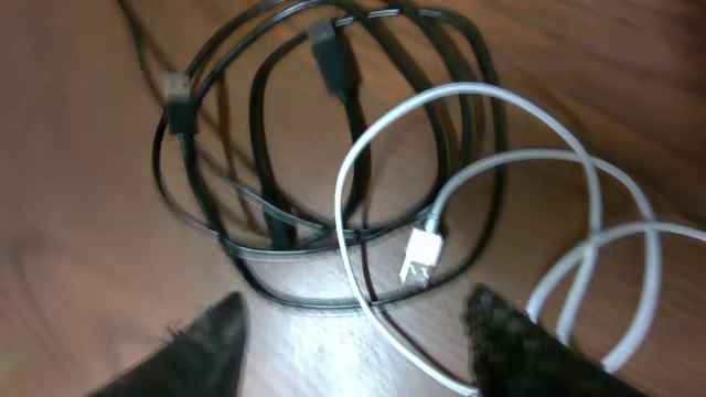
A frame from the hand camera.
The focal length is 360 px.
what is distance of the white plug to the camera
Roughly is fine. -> Estimated at 0.17 metres.
